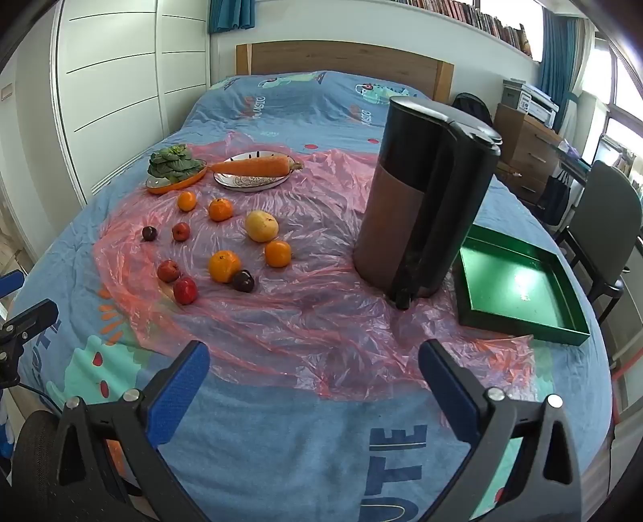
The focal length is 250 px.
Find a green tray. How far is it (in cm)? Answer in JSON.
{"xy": [514, 287], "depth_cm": 32.9}
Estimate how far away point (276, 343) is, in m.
0.26
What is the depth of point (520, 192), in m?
1.30
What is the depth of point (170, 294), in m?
0.30
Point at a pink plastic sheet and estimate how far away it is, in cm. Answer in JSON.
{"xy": [313, 329], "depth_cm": 27.2}
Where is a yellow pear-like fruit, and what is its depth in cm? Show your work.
Position in the image: (262, 227)
Edge pixels: (245, 226), (278, 226)
Apparent size = 278 - 245 = 33 px
Actual size ~ 5.1 cm
Depth = focal length * actual size / apparent size = 250 * 5.1 / 33 = 38.6 cm
